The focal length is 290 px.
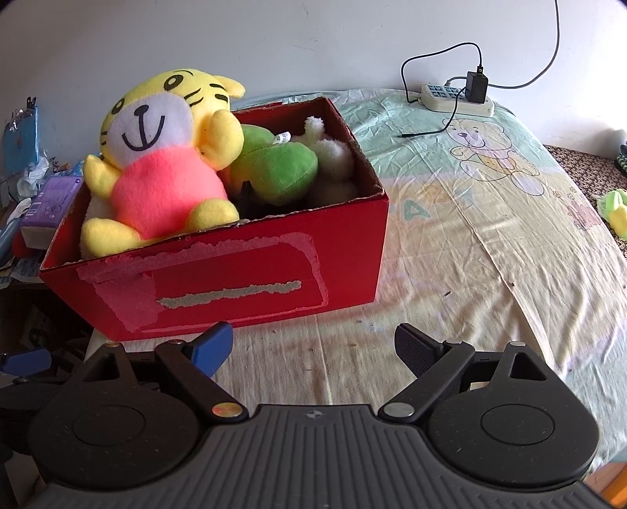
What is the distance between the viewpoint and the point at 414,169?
1.319 ft

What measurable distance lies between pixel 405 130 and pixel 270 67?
0.339 m

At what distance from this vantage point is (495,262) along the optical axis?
0.935 ft

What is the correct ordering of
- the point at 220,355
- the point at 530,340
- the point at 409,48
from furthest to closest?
the point at 409,48
the point at 530,340
the point at 220,355

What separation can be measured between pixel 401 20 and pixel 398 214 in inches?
19.12

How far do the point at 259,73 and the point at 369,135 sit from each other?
1.039ft

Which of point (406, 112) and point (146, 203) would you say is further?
point (406, 112)

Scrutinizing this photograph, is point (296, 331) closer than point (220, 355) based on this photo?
No

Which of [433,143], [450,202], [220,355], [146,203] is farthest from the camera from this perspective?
[433,143]

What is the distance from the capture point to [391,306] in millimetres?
266

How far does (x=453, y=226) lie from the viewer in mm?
325

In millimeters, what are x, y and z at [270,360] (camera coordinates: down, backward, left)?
(94, -242, 39)

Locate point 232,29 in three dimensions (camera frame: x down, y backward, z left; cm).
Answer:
(-48.7, -47.8, 18.0)

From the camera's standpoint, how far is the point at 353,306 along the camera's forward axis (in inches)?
10.60

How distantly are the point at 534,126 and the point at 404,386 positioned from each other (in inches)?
34.30

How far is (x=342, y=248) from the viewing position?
20.2 cm

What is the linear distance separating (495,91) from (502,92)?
2.6 cm

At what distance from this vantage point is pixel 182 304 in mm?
218

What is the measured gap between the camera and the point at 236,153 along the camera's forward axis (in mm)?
201

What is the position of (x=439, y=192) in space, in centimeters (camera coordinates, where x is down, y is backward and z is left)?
(-8.2, -36.5, -16.8)

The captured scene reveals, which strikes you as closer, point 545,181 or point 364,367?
point 364,367

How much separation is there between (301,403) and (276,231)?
0.141 metres

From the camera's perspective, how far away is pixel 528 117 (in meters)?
0.613
